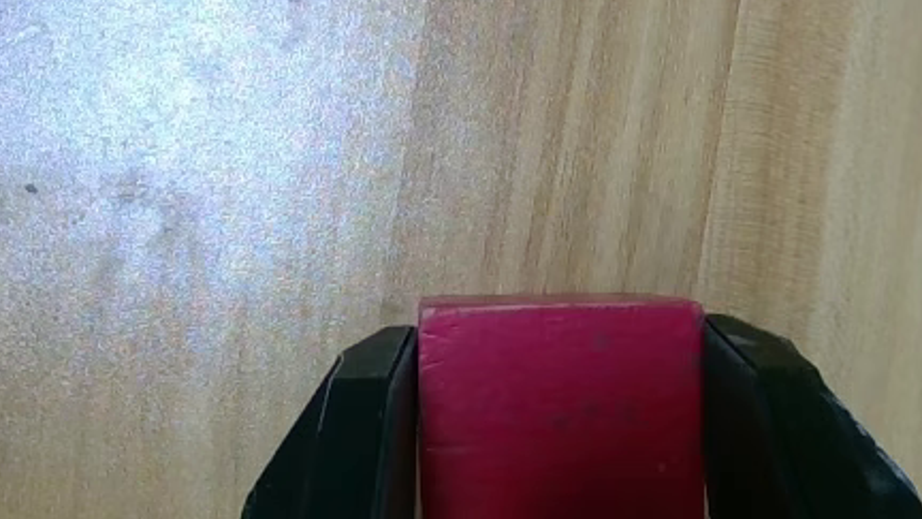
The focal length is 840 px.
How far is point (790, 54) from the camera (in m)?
0.15
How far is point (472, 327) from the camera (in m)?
0.11
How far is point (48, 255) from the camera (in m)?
0.14
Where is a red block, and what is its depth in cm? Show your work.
Location: (560, 441)
Edge pixels: (422, 446), (701, 442)
Span in the image = √((701 − 422)² + (446 − 442)²) = 279 px
Physical span ≈ 3.8 cm
Depth = focal length × physical span / span in the image = 840 × 3.8 / 279 = 11.4 cm
